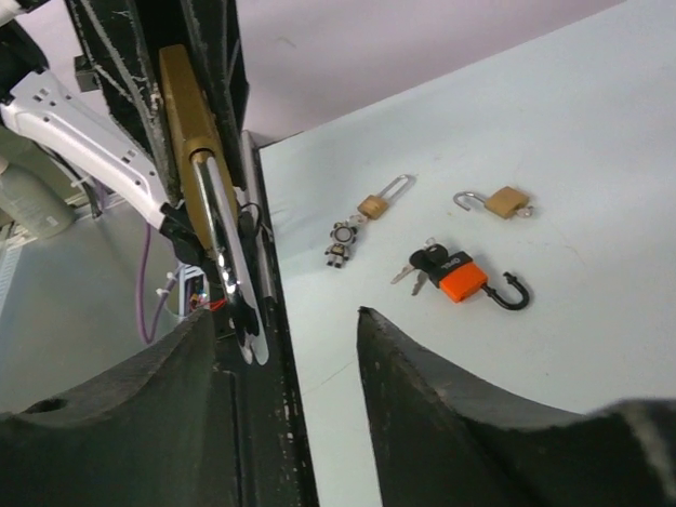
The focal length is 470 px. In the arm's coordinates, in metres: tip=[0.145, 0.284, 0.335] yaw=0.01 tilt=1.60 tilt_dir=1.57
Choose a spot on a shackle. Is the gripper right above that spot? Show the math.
Shackle: at (223, 243)
Going straight down, the gripper lands at: (285, 314)
Error right in the image ≈ -0.005 m
Error up in the image ≈ 0.000 m
Image right, in the arm's axes = (cos(yaw), sin(yaw)) = (cos(0.01), sin(0.01)) = (1.000, 0.010)
Image up, in the arm's axes = (-sin(yaw), cos(yaw)) = (-0.010, 1.000)
Move = error right × image right + error up × image up = -0.005 × (1.000, 0.010) + 0.000 × (-0.010, 1.000) = (-0.005, 0.000) m
Goal = tip + move = (0.145, 0.284) + (-0.005, 0.000) = (0.140, 0.284) m
Length of the move = √((-0.005)² + 0.000²) = 0.005 m
Lined up (within 0.02 m)? 0.005 < 0.02, so yes
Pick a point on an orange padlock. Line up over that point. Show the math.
Orange padlock: at (458, 277)
Going straight down, the gripper lands at: (285, 314)
Error right in the image ≈ 0.082 m
Error up in the image ≈ 0.213 m
Image right, in the arm's axes = (cos(yaw), sin(yaw)) = (cos(0.01), sin(0.01)) = (1.000, 0.010)
Image up, in the arm's axes = (-sin(yaw), cos(yaw)) = (-0.010, 1.000)
Move = error right × image right + error up × image up = 0.082 × (1.000, 0.010) + 0.213 × (-0.010, 1.000) = (0.080, 0.214) m
Goal = tip + move = (0.145, 0.284) + (0.080, 0.214) = (0.225, 0.498) m
Length of the move = √(0.080² + 0.214²) = 0.228 m
Lined up already (within 0.02 m)? 0.228 ≥ 0.02, so no
